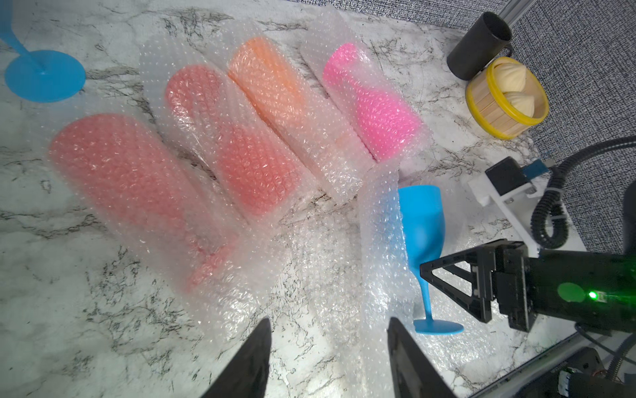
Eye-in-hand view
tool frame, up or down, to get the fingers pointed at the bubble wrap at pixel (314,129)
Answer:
To aim directly at the bubble wrap at pixel (314,129), the end effector must shift, in its own frame, up.
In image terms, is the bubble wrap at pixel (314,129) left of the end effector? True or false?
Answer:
true
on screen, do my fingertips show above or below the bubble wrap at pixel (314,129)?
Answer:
The fingertips appear below the bubble wrap at pixel (314,129) in the picture.
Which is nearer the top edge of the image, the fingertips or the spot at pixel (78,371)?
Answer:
The fingertips are closer to the top edge than the spot at pixel (78,371).
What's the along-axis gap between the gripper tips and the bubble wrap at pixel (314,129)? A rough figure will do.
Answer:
Along where the gripper points, the separation between its tips and the bubble wrap at pixel (314,129) is 22 cm.
